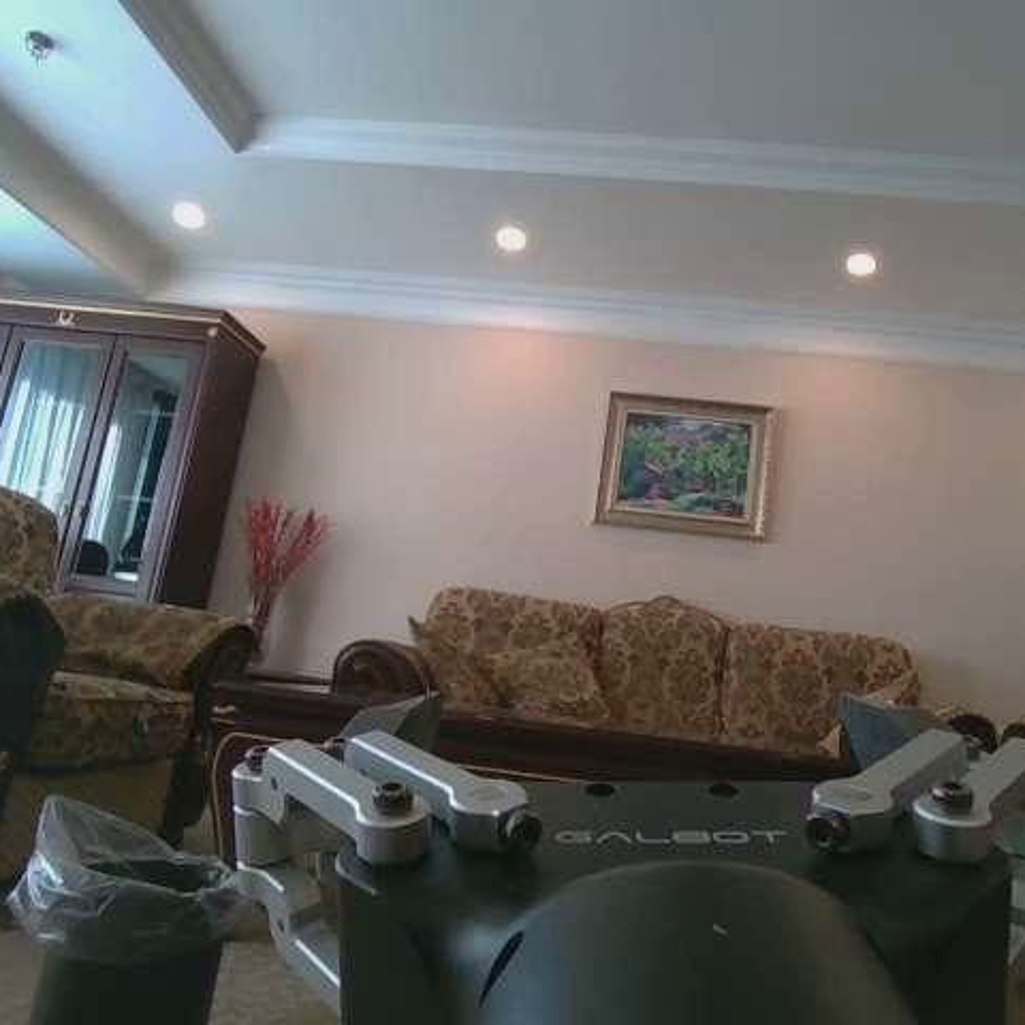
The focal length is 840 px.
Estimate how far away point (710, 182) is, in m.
3.169
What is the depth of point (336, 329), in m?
4.244
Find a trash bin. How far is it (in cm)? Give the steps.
Position in the image: (127, 915)
Endpoints: (9, 895), (218, 972)
Size in the image = sqrt((218 - 9)**2 + (972 - 895)**2) = 223 px
True size ~ 27.7 cm
Depth = focal length * true size / size in the image = 840 * 27.7 / 223 = 104.3 cm
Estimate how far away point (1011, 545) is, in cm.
376.0
